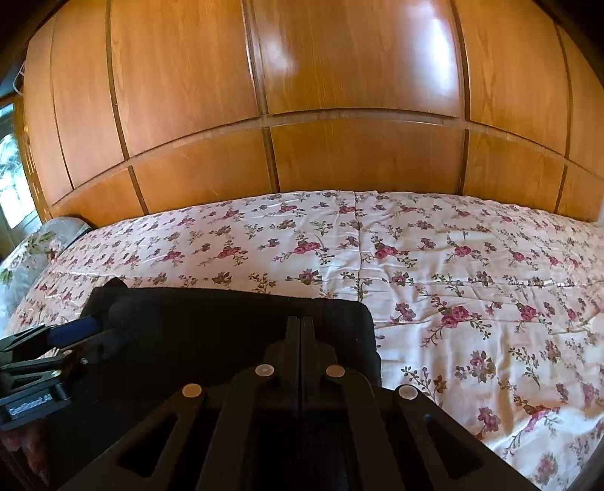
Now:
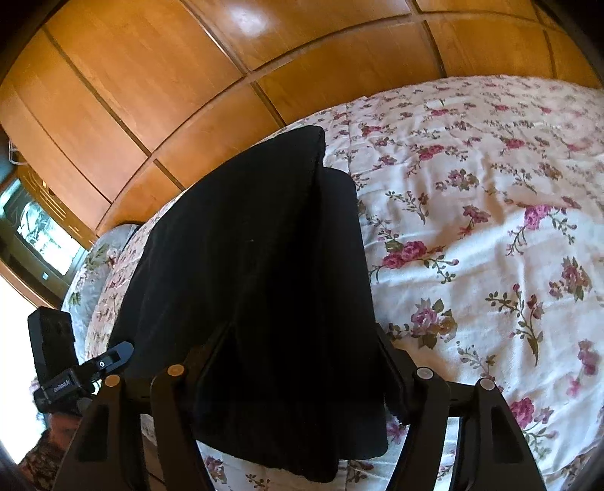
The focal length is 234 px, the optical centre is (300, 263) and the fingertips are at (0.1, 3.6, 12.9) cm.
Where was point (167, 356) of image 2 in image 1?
out of view
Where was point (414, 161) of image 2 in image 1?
[436, 324]
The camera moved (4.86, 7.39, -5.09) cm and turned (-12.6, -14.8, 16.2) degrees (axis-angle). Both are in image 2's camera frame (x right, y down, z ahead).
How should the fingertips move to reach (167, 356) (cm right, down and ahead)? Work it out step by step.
In image 1: out of view, so can't triangulate
Depth: about 13.0 cm
Right of the camera: about -9.0 cm
Down from the camera: about 6.3 cm
Offset = (right, down, depth) - fingertips = (-9.0, 6.3, 13.0) - (0.1, 3.6, 12.9) = (-9.1, 2.7, 0.1) cm
Between the fingers? no
